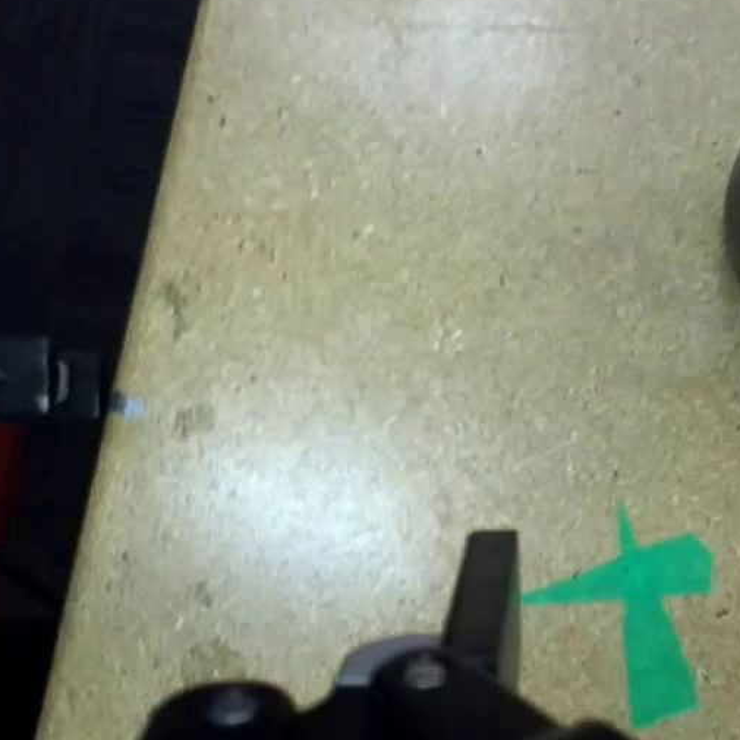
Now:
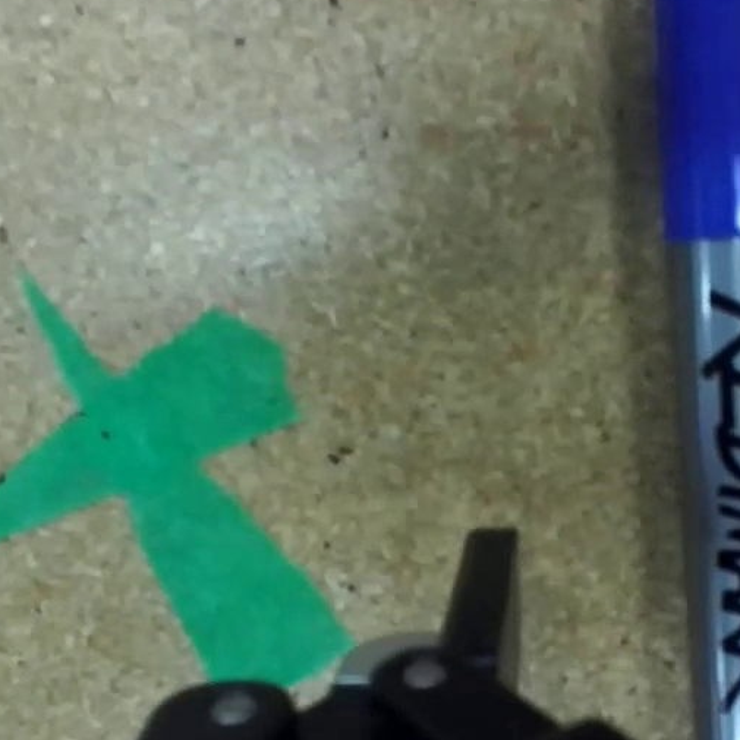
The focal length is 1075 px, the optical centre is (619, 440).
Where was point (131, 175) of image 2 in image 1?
[676, 466]
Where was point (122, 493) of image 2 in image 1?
[622, 599]
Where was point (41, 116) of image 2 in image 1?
[650, 432]
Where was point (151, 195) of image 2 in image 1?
[681, 476]
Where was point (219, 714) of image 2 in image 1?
on the gripper
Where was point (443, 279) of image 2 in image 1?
out of view
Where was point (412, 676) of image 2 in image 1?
on the gripper
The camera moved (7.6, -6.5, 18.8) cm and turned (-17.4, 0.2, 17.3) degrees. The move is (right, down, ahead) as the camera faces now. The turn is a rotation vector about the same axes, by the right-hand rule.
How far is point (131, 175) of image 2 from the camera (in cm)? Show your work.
In image 1: (676, 466)
Lens distortion: small
Corrected for the turn = (676, 466) rotated by (17.4, -0.2, -17.3) degrees = (629, 118)
Disparity in x = 629 - 131 = 498 px
Pixels from centre = 629 - 619 = 10 px
Depth = (focal length * move right - pixels from centre * move ahead) / disparity = (1075 * 7.6 - 10 * 18.8) / 498 = (8170 - 188) / 498 = 7982 / 498 = 16.0 cm
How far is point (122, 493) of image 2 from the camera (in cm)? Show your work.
In image 1: (622, 599)
Lens distortion: small
Corrected for the turn = (622, 599) rotated by (17.4, -0.2, -17.3) degrees = (616, 267)
Disparity in x = 616 - 122 = 494 px
Pixels from centre = 616 - 619 = -3 px
Depth = (focal length * move right - pixels from centre * move ahead) / disparity = (1075 * 7.6 - (-3) * 18.8) / 494 = (8170 - (-56.4)) / 494 = 8226.4 / 494 = 16.7 cm
